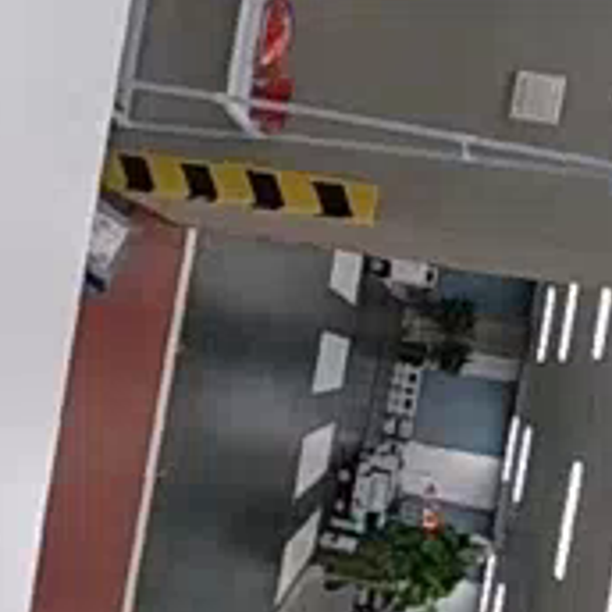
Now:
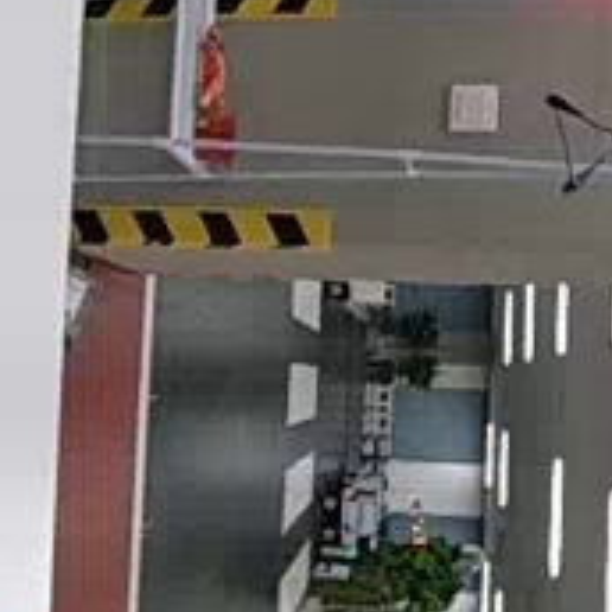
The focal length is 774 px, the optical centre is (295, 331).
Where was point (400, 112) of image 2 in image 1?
[462, 93]
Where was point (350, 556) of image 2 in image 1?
[358, 530]
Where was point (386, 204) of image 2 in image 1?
[435, 185]
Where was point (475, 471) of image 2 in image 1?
[493, 463]
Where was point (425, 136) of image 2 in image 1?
[484, 121]
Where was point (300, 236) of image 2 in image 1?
[345, 207]
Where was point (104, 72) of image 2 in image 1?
[169, 20]
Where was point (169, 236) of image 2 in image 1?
[214, 192]
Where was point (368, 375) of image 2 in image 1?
[399, 354]
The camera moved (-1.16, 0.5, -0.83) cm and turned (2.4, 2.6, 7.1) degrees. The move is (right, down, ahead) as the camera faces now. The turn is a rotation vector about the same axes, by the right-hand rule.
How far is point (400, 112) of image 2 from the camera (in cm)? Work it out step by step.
In image 1: (462, 93)
Lens distortion: small
Without the rotation = (462, 93) rotated by (-2.4, -2.6, -7.1) degrees = (396, 113)
Parallax in x = 396 - 400 = -4 px, too small to triangulate
Estimated depth ≈ 202.8 cm
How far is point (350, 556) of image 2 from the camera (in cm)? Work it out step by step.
In image 1: (358, 530)
Lens distortion: small
Without the rotation = (358, 530) rotated by (-2.4, -2.6, -7.1) degrees = (350, 557)
Parallax in y = 557 - 556 = 1 px, too small to triangulate
Estimated depth ≈ 907.3 cm
